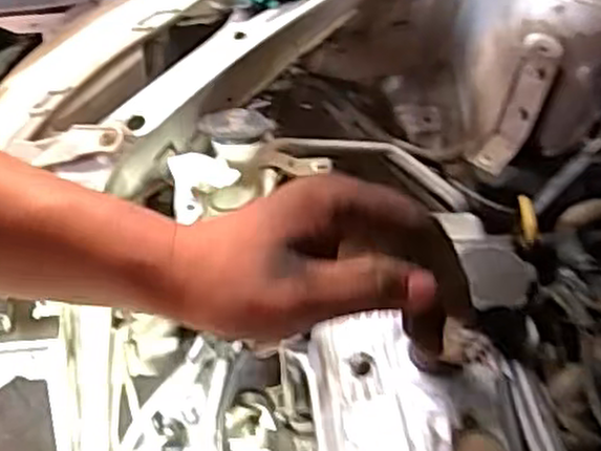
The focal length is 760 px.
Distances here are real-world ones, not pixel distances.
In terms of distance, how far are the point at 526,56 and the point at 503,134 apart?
0.080 m

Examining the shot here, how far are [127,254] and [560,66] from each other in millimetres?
496

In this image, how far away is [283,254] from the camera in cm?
35.6

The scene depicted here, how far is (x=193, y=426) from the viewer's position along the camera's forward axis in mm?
706

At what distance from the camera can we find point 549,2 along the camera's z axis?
688mm

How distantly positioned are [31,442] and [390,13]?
3.766ft

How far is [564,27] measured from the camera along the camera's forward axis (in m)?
0.691

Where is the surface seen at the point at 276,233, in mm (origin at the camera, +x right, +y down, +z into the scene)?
(-12, 2, 362)

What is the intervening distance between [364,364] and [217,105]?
0.258 m

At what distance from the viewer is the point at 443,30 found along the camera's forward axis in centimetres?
81.1

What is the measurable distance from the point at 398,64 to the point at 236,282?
21.57 inches

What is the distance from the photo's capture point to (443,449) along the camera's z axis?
52.9cm

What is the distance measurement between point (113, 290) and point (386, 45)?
53.9cm

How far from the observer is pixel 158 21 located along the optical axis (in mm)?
714

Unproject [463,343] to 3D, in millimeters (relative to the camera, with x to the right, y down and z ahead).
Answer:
(103, 73, 526)

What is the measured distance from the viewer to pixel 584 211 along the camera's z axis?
750 millimetres

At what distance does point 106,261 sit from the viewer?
36.9 cm

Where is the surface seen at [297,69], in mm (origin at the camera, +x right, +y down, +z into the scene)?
(-4, -173, 825)
